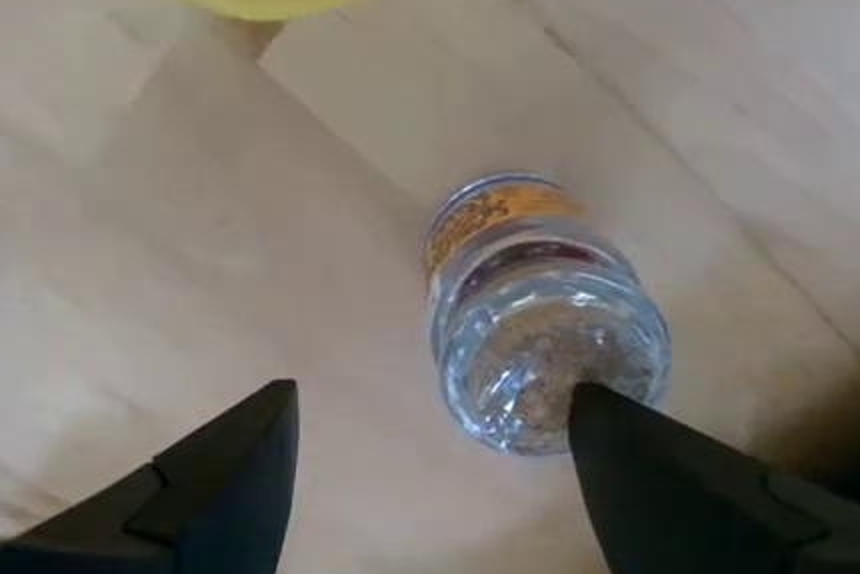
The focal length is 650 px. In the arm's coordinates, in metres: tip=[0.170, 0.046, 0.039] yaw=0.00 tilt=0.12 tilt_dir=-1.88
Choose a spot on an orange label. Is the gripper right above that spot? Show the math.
Orange label: at (507, 203)
Where the gripper would land: (444, 400)
Gap right in the image ≈ 0.013 m
Gap up in the image ≈ 0.023 m
Image right, in the arm's axes = (cos(yaw), sin(yaw)) = (cos(0.00), sin(0.00)) = (1.000, 0.000)
Image up, in the arm's axes = (-sin(yaw), cos(yaw)) = (0.000, 1.000)
Move = gap right * image right + gap up * image up = 0.013 * (1.000, 0.000) + 0.023 * (0.000, 1.000) = (0.013, 0.023) m
New position = tip + move = (0.170, 0.046) + (0.013, 0.023) = (0.183, 0.069) m
Distance to move = sqrt(0.013^2 + 0.023^2) = 0.026 m
Lined up (within 0.02 m)? 0.026 >= 0.02, so no
